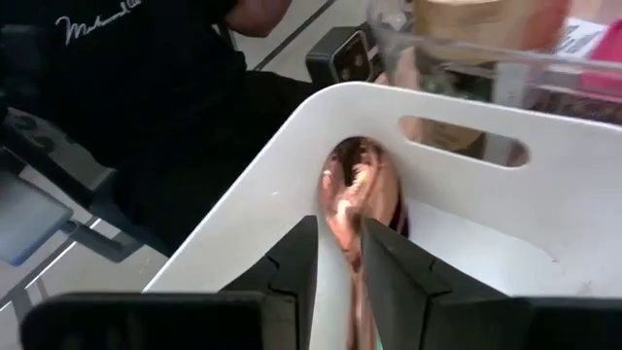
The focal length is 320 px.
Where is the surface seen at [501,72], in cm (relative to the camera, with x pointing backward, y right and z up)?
(-12.3, 7.4, 4.1)

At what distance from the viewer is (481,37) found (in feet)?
0.39

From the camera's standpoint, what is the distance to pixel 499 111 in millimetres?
118

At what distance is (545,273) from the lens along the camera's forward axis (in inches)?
5.89

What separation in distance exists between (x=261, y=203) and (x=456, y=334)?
10.5 centimetres

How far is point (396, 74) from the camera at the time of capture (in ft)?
0.49

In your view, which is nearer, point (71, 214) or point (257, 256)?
point (257, 256)

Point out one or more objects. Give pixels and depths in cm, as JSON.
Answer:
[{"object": "white bin", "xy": [505, 210], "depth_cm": 15.4}]

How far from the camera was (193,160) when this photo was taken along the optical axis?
613 mm

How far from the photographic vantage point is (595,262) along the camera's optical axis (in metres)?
0.14

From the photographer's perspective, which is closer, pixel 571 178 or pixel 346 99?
pixel 571 178

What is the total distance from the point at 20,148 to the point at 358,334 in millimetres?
802

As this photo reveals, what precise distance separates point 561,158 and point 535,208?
0.03 m

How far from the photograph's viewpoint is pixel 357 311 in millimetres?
157

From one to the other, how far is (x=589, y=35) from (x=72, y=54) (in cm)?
57.2

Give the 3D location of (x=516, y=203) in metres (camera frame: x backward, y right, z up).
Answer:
(-0.146, 0.095, -0.012)

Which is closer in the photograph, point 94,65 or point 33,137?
point 94,65

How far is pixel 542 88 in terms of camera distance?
118 millimetres
